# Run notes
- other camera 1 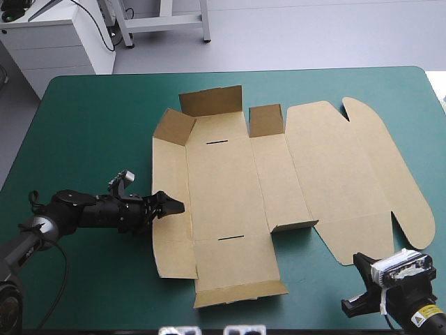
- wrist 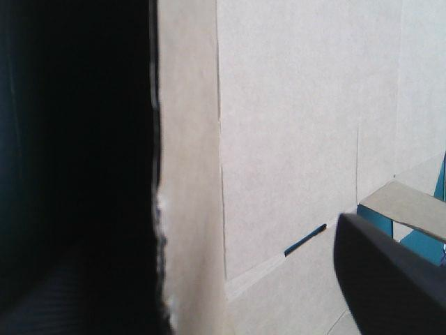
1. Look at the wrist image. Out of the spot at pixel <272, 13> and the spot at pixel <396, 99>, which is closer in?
spot at pixel <272, 13>
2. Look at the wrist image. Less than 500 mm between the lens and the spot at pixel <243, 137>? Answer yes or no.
Yes.
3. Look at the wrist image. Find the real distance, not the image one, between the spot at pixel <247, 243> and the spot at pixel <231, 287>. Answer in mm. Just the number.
26
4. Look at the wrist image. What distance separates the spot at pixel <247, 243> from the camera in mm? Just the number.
207
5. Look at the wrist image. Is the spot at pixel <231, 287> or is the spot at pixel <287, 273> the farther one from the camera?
spot at pixel <287, 273>
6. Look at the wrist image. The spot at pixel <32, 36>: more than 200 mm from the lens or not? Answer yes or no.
No.
